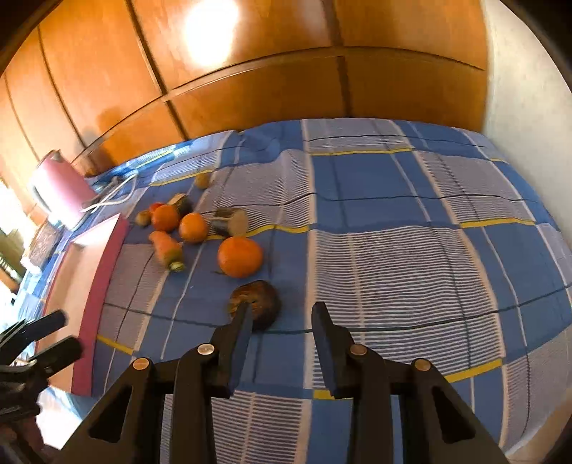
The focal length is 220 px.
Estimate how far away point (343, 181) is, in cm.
26.6
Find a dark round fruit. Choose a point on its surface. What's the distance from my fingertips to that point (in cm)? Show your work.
Where the fingertips would meet: pixel (283, 309), depth: about 12.9 cm
Dark round fruit: pixel (261, 303), depth: about 16.0 cm
Ahead = object depth - fingertip depth = 16.0 - 12.9 = 3.1 cm
Right of the fingertips: about -1.6 cm
Down from the fingertips: about 0.5 cm
Total distance = sqrt(ahead^2 + right^2 + down^2) = sqrt(3.1^2 + (-1.6)^2 + 0.5^2) = 3.5 cm
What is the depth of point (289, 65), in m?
0.32
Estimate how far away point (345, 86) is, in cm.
34.4
